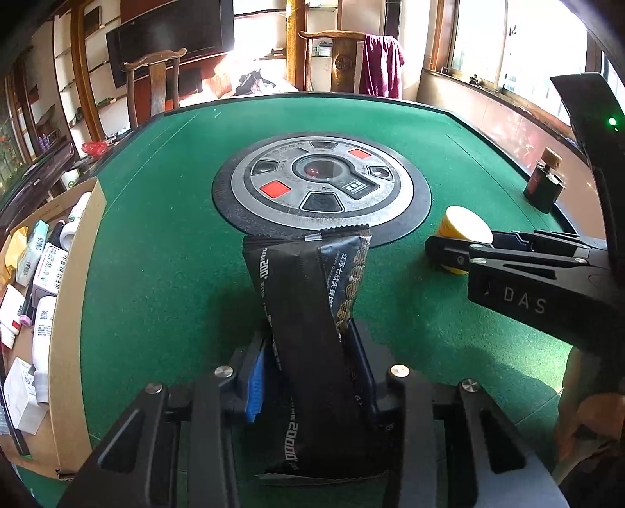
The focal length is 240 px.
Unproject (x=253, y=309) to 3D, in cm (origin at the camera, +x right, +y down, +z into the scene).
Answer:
(-3.5, 2.8, 13.9)

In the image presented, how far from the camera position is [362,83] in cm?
93.6

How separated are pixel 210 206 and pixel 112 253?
0.107 metres

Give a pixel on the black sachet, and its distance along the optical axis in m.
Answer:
(308, 312), 0.096 m

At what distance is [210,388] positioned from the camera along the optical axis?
0.066m

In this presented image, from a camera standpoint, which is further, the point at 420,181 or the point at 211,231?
the point at 420,181

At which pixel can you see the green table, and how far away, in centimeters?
(156, 234), 18.0 centimeters

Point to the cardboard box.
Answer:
(74, 281)

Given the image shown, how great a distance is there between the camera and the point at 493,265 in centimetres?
7.8

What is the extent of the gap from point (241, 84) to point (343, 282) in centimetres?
202.5

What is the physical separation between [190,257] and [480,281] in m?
0.180

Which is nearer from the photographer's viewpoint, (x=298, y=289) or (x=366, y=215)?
(x=298, y=289)

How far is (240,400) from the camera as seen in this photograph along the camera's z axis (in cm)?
6.7

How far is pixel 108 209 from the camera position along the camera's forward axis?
8.24 inches

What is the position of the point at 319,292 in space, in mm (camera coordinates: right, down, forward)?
(3, 12, 98)

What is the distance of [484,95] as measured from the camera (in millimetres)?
909

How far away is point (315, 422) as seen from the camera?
0.250ft

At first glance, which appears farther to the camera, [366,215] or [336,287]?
[366,215]

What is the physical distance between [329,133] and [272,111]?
0.568ft

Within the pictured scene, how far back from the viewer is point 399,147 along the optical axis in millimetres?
298
